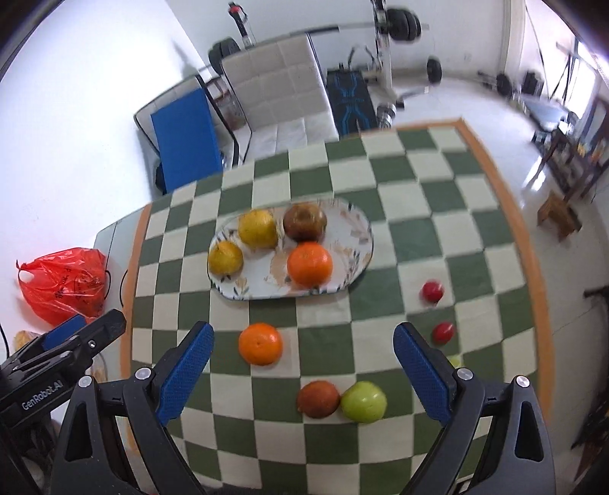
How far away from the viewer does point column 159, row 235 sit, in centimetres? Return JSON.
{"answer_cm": 49.3}
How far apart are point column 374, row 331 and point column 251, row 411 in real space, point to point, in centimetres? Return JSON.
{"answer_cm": 22.6}
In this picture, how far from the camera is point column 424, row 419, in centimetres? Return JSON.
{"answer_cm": 23.9}
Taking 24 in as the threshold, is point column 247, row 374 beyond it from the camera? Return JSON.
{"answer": false}
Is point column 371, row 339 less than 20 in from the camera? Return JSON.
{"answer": true}
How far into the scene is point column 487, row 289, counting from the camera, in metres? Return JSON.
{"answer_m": 0.277}
